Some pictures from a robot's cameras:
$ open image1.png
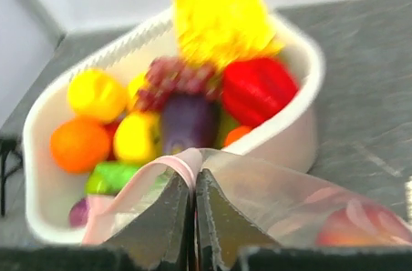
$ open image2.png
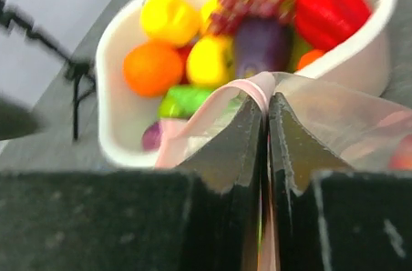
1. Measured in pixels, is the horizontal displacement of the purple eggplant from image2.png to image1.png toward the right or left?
Left
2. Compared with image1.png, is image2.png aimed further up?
No
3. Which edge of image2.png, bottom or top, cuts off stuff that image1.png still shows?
Top
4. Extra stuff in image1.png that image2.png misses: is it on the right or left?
Right
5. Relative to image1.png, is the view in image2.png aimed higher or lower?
Lower
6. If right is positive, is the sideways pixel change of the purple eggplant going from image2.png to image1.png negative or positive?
Negative
